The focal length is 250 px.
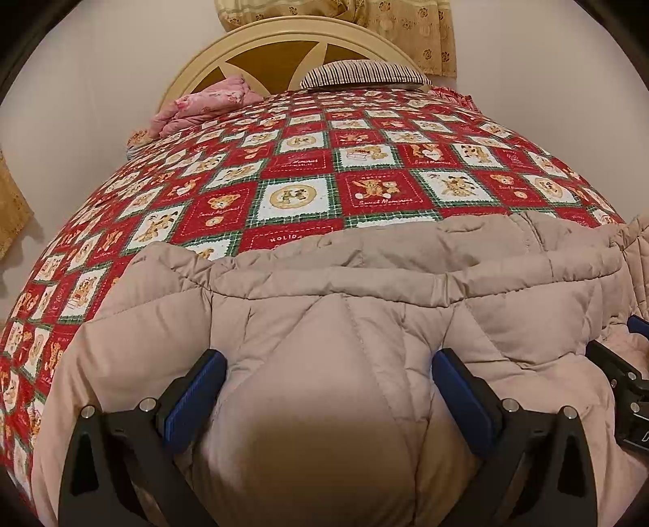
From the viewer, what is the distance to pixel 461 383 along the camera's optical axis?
0.249ft

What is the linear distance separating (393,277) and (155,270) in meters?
0.14

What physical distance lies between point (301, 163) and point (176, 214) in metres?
0.16

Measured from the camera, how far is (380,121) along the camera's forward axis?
42.4cm

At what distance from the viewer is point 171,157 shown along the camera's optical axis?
485 millimetres

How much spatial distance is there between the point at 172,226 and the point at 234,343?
186 millimetres

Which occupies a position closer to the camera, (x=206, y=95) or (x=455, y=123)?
(x=455, y=123)

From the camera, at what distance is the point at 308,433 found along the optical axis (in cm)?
7.0

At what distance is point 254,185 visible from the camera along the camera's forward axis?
25.8 cm

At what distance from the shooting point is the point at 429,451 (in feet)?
0.23

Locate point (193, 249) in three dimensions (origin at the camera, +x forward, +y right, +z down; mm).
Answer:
(190, -113, -25)

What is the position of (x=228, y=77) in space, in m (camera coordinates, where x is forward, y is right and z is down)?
(1.049, -0.597, -1.217)

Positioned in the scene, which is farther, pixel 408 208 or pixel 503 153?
pixel 503 153

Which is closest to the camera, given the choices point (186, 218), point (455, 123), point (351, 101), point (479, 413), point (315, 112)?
point (479, 413)

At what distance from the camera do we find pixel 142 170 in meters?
0.49

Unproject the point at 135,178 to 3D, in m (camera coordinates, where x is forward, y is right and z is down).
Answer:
(0.453, -0.483, -0.253)

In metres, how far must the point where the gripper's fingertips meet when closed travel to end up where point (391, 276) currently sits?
0.05

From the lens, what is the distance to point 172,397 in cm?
6.6

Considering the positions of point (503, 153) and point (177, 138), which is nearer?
point (503, 153)

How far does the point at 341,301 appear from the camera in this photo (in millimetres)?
121

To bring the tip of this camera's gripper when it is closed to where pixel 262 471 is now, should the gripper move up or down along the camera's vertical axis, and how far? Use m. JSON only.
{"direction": "down", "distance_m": 0.025}

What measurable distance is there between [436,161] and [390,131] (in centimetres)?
14.7

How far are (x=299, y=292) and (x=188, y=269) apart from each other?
0.252 ft

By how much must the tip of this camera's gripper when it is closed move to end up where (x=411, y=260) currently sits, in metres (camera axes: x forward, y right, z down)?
(0.014, 0.051, -0.046)

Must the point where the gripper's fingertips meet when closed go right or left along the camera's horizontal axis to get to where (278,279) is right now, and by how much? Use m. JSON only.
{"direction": "left", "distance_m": 0.026}

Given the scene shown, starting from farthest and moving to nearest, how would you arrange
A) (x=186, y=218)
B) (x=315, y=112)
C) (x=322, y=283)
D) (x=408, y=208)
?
1. (x=315, y=112)
2. (x=186, y=218)
3. (x=408, y=208)
4. (x=322, y=283)

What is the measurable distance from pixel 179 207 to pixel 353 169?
21.1 centimetres
